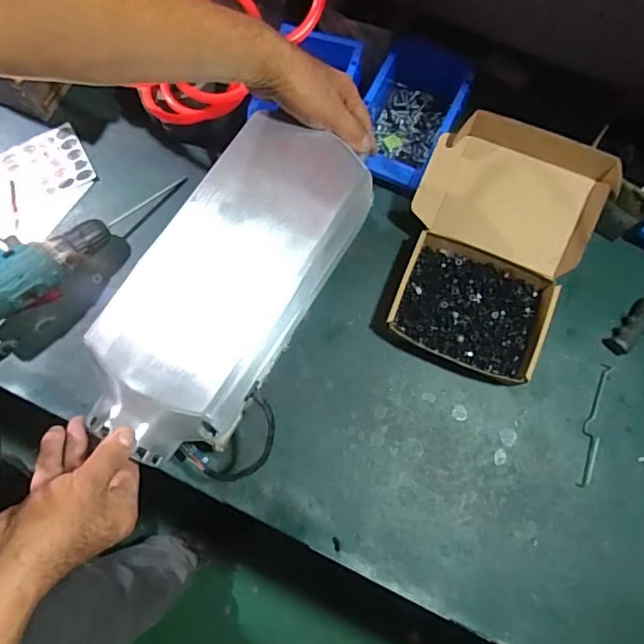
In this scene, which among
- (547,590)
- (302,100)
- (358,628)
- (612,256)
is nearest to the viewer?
(302,100)

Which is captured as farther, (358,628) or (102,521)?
(358,628)

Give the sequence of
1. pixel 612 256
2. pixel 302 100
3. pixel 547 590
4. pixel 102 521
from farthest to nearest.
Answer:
1. pixel 612 256
2. pixel 547 590
3. pixel 302 100
4. pixel 102 521

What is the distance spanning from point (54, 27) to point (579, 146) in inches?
21.32

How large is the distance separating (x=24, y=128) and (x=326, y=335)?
531mm

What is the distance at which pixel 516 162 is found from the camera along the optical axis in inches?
24.10

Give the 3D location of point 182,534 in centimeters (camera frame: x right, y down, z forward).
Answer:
(-31.5, 48.1, 112.9)

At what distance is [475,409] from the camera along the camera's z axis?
60.5 centimetres

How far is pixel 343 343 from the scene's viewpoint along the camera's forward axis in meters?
0.625

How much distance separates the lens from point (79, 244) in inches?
23.99

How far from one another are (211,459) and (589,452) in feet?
1.468

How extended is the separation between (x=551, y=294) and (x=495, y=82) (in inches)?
13.63

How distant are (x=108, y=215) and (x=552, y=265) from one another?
56.7 cm

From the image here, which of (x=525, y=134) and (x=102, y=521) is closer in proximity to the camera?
(x=102, y=521)

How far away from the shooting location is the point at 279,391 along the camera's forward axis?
23.75 inches

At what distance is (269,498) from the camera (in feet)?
1.864

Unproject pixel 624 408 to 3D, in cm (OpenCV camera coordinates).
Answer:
(37.0, 10.6, 61.0)

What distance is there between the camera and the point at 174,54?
14.21 inches

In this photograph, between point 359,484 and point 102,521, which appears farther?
point 359,484

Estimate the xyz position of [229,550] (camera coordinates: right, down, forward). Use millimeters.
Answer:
(-218, 537, 1175)

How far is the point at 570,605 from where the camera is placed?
553 mm

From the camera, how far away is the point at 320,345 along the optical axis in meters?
0.622

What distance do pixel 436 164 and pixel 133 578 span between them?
77.8 centimetres
